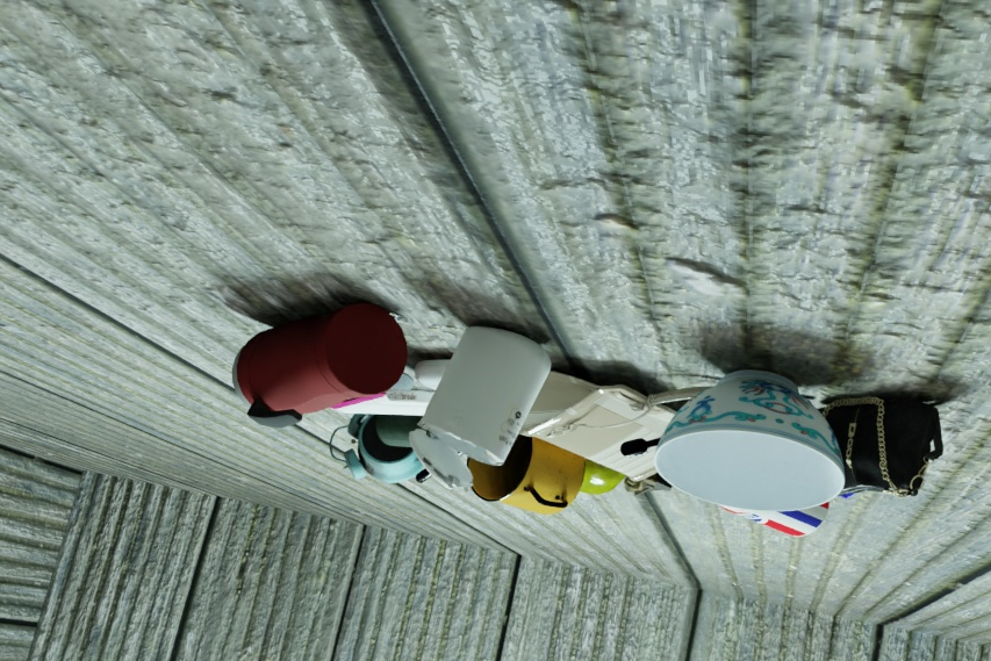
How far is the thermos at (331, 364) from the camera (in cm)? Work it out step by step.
Edges: (237, 388), (404, 333)
True size across the line of sight: about 15.3 cm
Apparent size = sqrt((404 - 237)^2 + (388 - 333)^2) = 176 px
Focal length: about 1070 px
Distance = focal length * true size / apparent size = 1070 * 15.3 / 176 = 93.0 cm
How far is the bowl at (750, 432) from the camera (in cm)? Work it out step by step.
Edges: (655, 459), (843, 460)
True size across the line of sight: about 14.7 cm
Apparent size = sqrt((843 - 655)^2 + (460 - 459)^2) = 188 px
Distance = focal length * true size / apparent size = 1070 * 14.7 / 188 = 83.7 cm
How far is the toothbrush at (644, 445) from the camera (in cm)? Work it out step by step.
Edges: (621, 451), (810, 402)
True size across the line of sight: about 16.5 cm
Apparent size = sqrt((810 - 621)^2 + (451 - 402)^2) = 195 px
Distance = focal length * true size / apparent size = 1070 * 16.5 / 195 = 90.5 cm
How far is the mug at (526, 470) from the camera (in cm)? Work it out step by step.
Edges: (467, 460), (581, 487)
True size across the line of sight: about 12.9 cm
Apparent size = sqrt((581 - 467)^2 + (487 - 460)^2) = 117 px
Distance = focal length * true size / apparent size = 1070 * 12.9 / 117 = 118.0 cm
